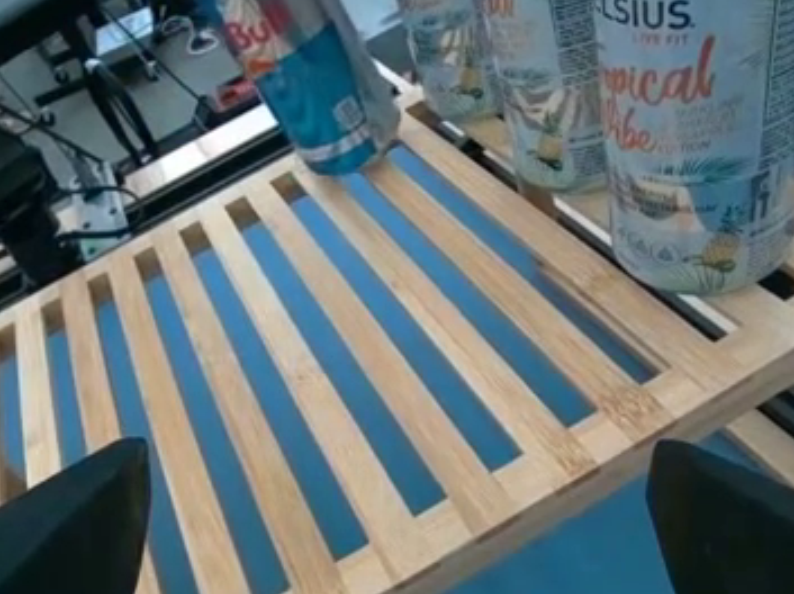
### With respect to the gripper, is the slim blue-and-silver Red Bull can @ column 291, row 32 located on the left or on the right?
left

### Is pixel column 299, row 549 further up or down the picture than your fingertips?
Down.

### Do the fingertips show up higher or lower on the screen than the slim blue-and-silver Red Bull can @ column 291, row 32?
Lower.

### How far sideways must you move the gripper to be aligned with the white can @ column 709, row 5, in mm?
right by 75

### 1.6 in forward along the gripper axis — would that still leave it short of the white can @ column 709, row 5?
Yep.

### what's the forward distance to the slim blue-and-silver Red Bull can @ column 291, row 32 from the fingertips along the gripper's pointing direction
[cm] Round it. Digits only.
23

